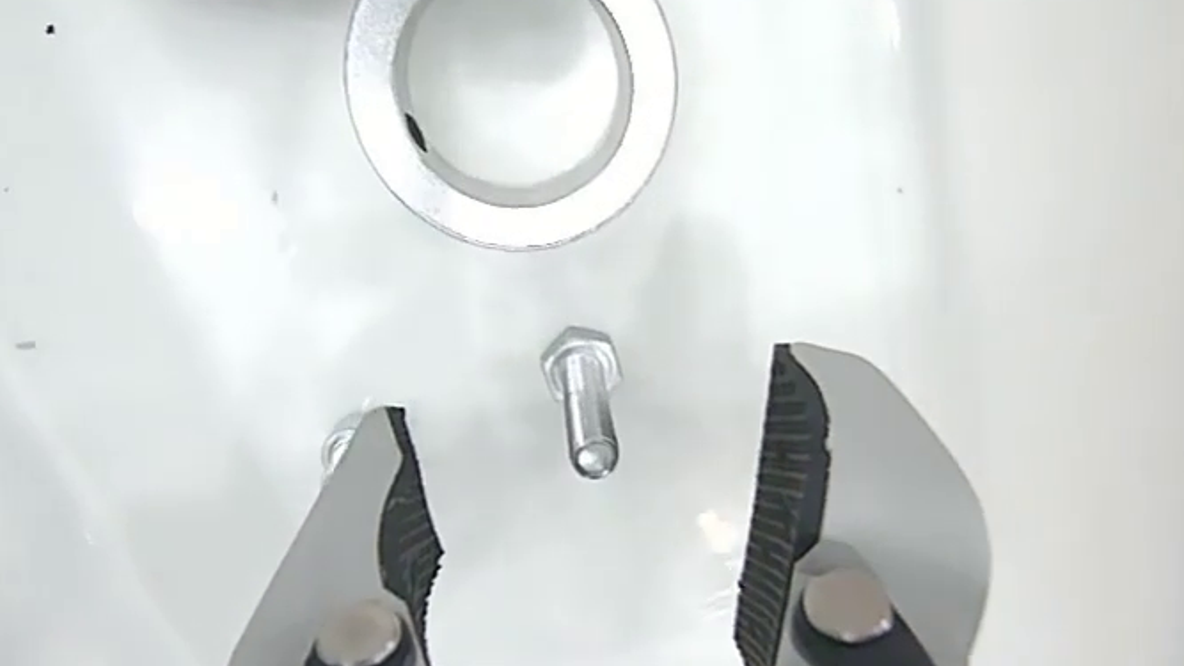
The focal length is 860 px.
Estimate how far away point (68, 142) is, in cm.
14.1
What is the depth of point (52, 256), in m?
0.148
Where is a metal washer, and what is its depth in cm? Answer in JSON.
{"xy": [597, 192], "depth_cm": 14.1}
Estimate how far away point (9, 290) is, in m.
0.150
